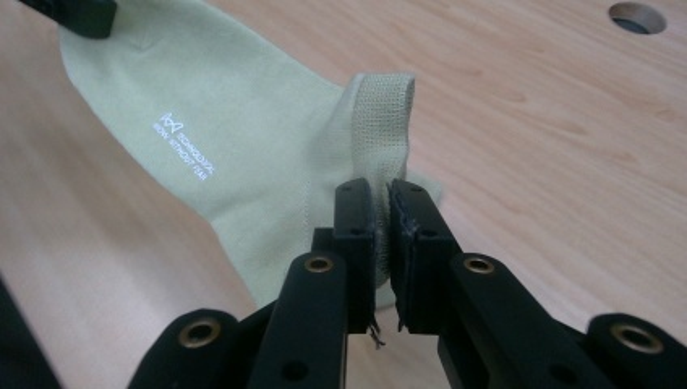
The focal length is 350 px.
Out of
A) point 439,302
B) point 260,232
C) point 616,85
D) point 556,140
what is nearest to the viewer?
point 439,302

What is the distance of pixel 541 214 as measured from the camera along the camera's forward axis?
0.23 m

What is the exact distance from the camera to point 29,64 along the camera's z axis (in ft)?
1.01

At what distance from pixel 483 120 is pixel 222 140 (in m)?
0.21

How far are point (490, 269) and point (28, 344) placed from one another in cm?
24.9

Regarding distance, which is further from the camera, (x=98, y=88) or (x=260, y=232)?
(x=98, y=88)

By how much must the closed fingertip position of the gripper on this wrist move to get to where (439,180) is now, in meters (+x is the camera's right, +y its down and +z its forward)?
(0.058, -0.016, 0.132)

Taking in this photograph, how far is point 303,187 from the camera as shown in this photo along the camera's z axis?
120mm

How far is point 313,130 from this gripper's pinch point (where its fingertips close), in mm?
38

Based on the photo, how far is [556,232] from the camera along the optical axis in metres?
0.23

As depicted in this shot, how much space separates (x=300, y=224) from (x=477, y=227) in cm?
15.1

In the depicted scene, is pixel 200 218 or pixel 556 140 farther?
pixel 556 140

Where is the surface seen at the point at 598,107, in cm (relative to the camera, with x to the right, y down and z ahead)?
(20.3, -6.8, 27.7)

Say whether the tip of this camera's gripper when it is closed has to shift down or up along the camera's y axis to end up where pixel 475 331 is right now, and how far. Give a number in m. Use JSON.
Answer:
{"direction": "down", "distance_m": 0.017}

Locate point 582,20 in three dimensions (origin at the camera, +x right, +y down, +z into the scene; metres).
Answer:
(0.228, -0.166, 0.333)

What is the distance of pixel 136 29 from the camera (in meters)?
0.16

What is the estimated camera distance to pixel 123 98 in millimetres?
161

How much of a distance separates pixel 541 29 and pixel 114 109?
1.159ft

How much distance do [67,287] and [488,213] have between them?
0.876 ft

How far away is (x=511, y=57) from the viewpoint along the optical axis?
0.31 m

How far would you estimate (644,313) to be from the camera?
0.20 m

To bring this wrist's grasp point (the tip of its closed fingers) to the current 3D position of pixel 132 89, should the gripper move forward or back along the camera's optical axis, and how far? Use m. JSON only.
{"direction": "forward", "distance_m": 0.048}

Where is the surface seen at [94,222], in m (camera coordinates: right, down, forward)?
(-0.165, 0.019, 0.232)

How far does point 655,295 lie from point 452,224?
4.78 inches

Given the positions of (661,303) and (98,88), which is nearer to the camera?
(98,88)

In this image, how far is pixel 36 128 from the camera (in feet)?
0.89

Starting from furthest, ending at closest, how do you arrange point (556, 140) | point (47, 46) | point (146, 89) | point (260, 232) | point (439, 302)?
1. point (47, 46)
2. point (556, 140)
3. point (146, 89)
4. point (260, 232)
5. point (439, 302)
